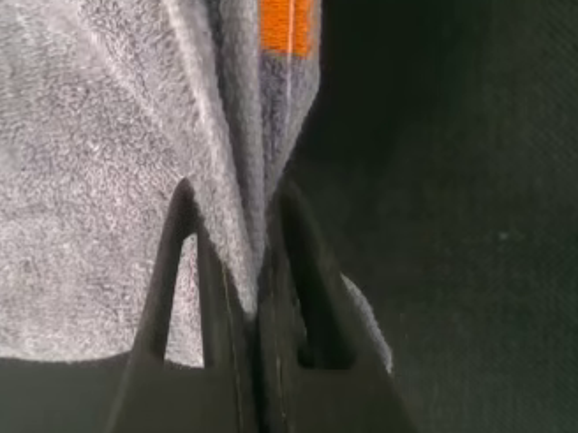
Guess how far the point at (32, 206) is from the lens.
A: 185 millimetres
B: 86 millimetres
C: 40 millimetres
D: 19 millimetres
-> A
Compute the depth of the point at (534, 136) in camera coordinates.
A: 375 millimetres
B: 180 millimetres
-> B
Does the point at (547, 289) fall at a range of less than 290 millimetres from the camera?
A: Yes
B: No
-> A
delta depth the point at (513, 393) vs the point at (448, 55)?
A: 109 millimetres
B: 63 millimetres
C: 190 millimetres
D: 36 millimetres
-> D
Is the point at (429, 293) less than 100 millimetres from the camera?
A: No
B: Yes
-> A
